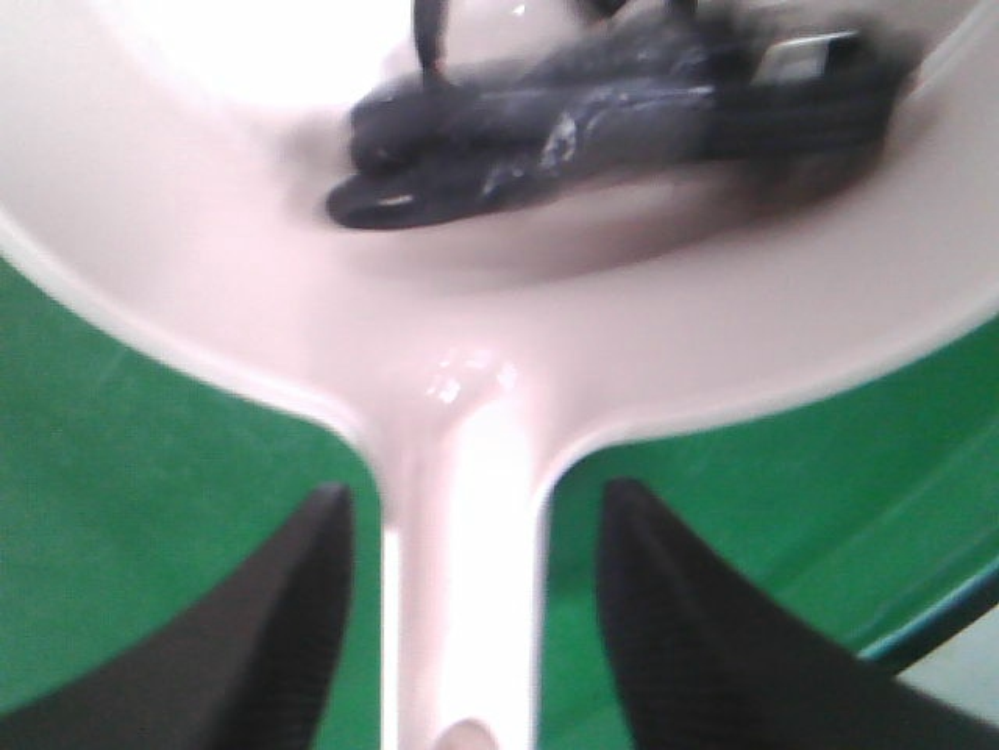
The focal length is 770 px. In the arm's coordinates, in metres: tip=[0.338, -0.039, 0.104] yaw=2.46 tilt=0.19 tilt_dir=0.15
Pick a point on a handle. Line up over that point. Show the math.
Handle: pixel (459, 592)
Going straight down, the gripper lands at: (477, 533)
Offset right in the picture ≈ -0.002 m
Offset up in the picture ≈ -0.007 m
Picture right, in the arm's axes = (cos(yaw), sin(yaw)) = (cos(2.46), sin(2.46)) = (-0.777, 0.630)
Picture up, in the arm's axes = (-sin(yaw), cos(yaw)) = (-0.630, -0.777)
Move = offset right · picture right + offset up · picture up = -0.002 · (-0.777, 0.630) + (-0.007) · (-0.630, -0.777) = (0.006, 0.004) m
Goal = tip + move = (0.338, -0.039) + (0.006, 0.004) = (0.344, -0.035) m
Length of the move = √(0.006² + 0.004²) = 0.007 m
Already lined up (within 0.02 m)? 0.007 < 0.02, so yes
